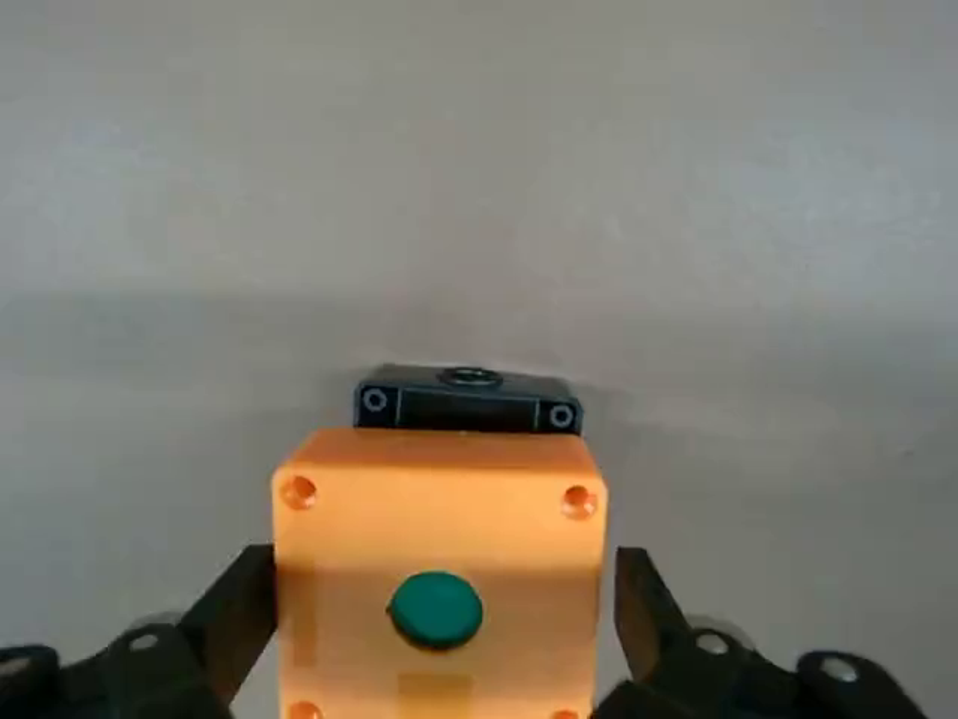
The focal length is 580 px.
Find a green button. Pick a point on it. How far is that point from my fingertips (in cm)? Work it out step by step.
Where the fingertips would meet: pixel (450, 556), depth ≈ 15.6 cm
Green button: pixel (434, 607), depth ≈ 13.1 cm
Forward = object depth - fingertip depth = 13.1 - 15.6 = -2.5 cm
Right of the fingertips ≈ -0.2 cm
Down from the fingertips ≈ 0.3 cm
Total distance = √(forward² + right² + down²) = √((-2.5)² + (-0.2)² + 0.3²) = 2.5 cm
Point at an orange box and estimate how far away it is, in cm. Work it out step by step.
Location: (377, 508)
Edges: (277, 573), (599, 573)
Apparent span = 599 - 277 = 322 px
True span ≈ 7.3 cm
Depth = focal length × true span / apparent span = 580 × 7.3 / 322 = 13.1 cm
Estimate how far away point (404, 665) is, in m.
0.133
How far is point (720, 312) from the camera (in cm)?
20.0
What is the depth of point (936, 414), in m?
0.204
